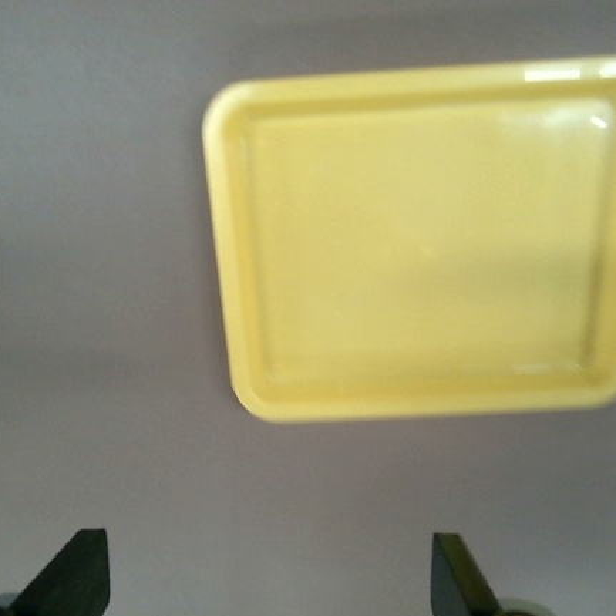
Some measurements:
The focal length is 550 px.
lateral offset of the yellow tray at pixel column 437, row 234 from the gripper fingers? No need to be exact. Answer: right 4 inches
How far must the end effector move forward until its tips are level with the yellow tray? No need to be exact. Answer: around 11 inches
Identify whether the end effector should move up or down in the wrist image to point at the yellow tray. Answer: up
